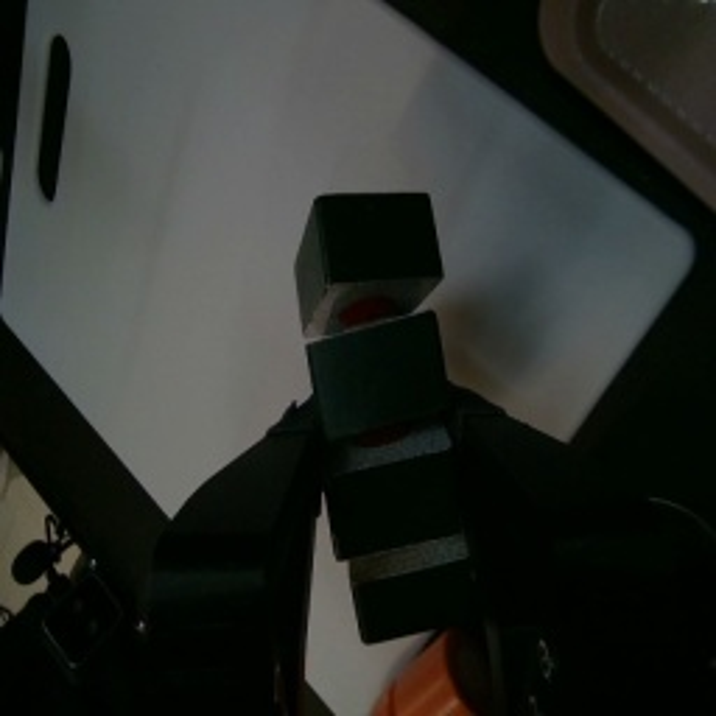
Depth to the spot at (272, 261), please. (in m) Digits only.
0.250

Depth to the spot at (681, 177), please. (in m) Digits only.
0.157

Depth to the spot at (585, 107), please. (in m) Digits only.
0.172

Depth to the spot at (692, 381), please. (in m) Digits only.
0.172

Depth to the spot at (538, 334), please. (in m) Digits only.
0.194

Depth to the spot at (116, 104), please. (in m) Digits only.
0.283

